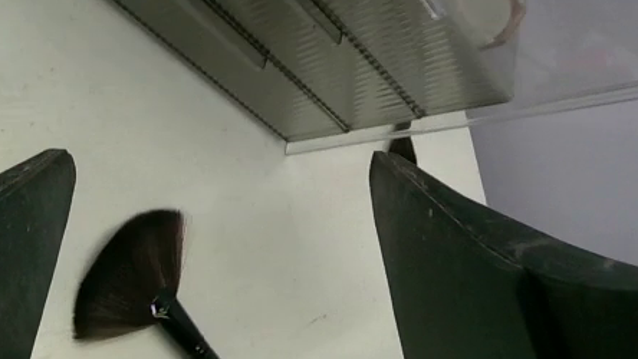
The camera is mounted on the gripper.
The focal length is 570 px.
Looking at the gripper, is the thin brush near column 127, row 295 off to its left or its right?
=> Left.
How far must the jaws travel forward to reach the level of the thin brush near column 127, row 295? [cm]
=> 2.1 centimeters.
